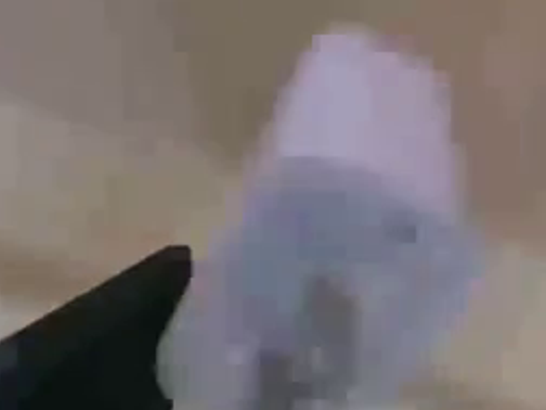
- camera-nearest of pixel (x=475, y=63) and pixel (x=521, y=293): pixel (x=475, y=63)
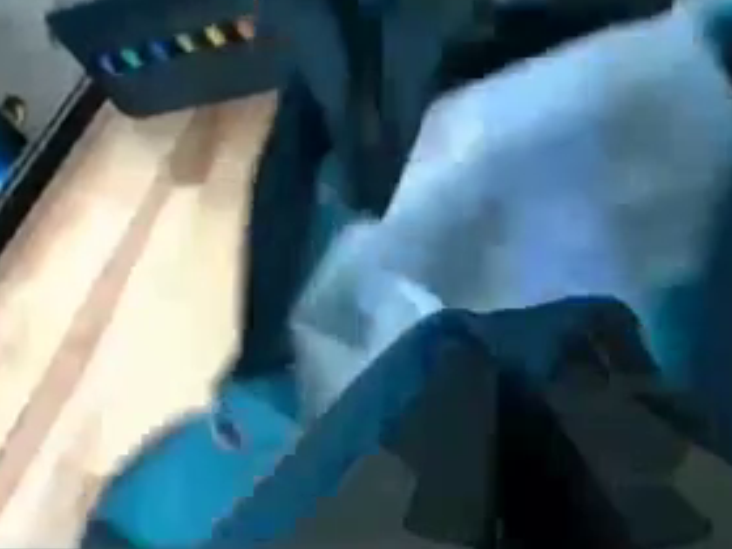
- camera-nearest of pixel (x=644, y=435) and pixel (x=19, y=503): pixel (x=644, y=435)
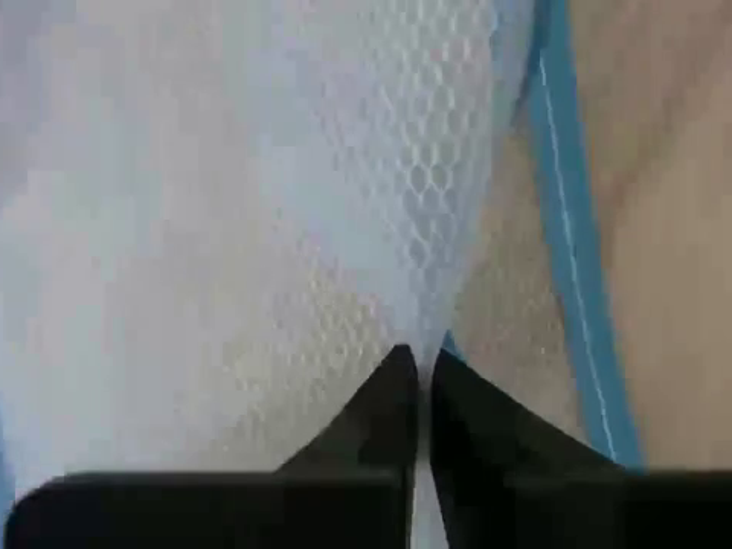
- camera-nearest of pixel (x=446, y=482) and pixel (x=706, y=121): pixel (x=446, y=482)
